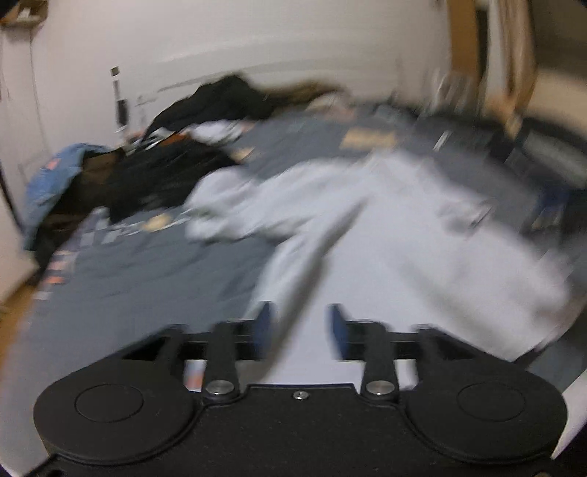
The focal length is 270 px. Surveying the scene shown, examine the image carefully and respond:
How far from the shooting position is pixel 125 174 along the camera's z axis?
56.3 cm

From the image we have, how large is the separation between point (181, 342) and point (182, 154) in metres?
0.564

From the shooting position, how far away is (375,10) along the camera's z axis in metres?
1.433

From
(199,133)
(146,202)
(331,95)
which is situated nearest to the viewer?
(146,202)

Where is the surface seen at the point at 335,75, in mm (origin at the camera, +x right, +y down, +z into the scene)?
(248, -1168, 1670)

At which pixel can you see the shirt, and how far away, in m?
[404, 257], 0.358 m

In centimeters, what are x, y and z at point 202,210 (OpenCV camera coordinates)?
(-17.7, -5.5, 46.9)

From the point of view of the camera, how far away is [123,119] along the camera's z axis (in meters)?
1.541

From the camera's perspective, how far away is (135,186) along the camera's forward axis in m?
0.555

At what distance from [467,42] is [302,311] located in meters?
2.330

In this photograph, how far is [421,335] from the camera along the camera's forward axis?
8.9 centimetres

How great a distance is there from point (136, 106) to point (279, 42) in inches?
43.40

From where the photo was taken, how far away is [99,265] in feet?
1.366

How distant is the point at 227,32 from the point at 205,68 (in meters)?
0.301

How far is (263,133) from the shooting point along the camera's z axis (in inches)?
42.91

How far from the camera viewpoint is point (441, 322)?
268 millimetres

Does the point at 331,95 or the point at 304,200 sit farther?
the point at 331,95

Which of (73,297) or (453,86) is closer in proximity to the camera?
(73,297)
